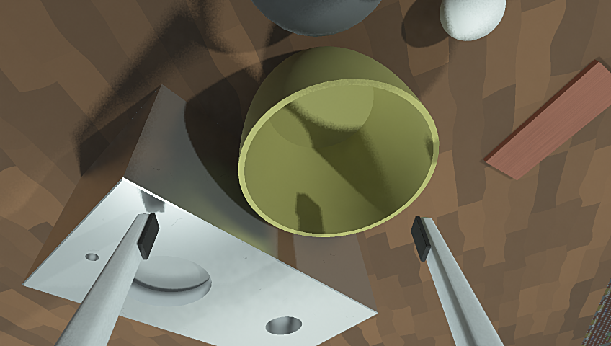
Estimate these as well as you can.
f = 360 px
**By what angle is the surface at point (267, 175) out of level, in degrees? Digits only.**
81

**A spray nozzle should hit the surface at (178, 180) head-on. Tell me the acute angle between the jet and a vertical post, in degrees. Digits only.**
90

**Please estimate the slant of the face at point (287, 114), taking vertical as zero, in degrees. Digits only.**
90

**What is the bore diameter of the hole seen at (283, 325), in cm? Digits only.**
2.1

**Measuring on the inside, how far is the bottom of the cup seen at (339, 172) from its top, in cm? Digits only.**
5.6

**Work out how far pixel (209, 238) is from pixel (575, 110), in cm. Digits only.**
22.0

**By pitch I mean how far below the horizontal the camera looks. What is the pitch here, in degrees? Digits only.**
49

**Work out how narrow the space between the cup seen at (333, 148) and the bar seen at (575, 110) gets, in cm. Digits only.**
8.5

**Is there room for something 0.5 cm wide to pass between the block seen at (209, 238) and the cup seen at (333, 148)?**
Yes

